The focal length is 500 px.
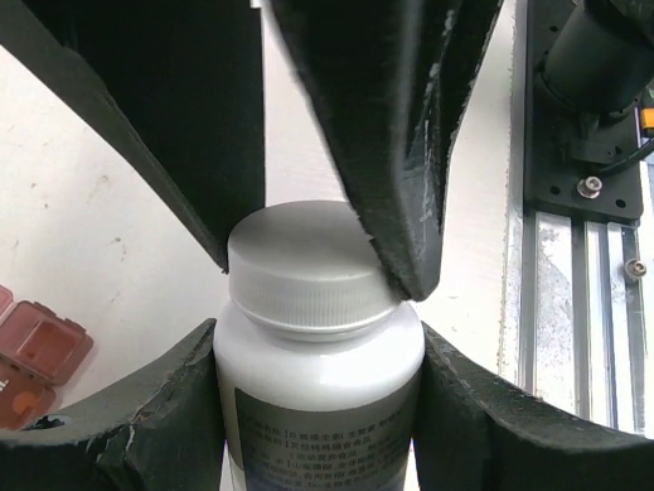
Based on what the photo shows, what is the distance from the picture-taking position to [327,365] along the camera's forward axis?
3.88 inches

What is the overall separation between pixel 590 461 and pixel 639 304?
27.9cm

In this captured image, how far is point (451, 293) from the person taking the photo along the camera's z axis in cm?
26.9

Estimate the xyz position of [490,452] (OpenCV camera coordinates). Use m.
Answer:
(0.024, 0.030, 0.070)

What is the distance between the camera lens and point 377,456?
108 millimetres

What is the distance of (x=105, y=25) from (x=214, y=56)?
0.087ft

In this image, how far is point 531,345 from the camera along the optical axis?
0.860ft

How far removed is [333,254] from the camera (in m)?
0.097

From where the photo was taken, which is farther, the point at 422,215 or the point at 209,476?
the point at 209,476

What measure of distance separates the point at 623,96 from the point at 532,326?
0.151 metres

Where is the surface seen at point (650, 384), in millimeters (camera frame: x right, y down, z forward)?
(171, 73, 256)

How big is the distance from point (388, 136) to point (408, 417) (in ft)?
0.246

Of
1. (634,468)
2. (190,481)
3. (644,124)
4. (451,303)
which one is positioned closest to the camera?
(634,468)

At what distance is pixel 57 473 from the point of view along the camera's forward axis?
50 mm

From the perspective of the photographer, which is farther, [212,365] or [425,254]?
[212,365]

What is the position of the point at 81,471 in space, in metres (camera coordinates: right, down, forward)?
(-0.028, 0.026, 0.055)

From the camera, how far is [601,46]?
0.923 feet

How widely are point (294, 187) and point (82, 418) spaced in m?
0.228

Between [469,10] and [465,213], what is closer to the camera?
[469,10]

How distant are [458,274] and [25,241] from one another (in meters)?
0.238

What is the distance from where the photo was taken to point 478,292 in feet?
0.888

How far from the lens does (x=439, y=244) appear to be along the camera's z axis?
105mm

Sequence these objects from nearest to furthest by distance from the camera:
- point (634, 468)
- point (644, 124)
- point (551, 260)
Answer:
point (634, 468)
point (551, 260)
point (644, 124)
